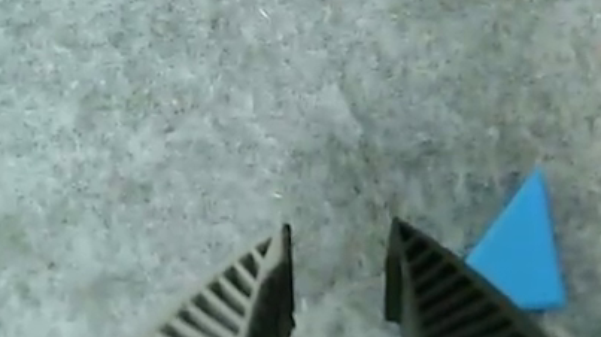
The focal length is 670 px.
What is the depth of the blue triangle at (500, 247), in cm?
16.6
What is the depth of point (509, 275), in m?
0.166
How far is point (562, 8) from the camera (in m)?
0.194
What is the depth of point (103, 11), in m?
0.202
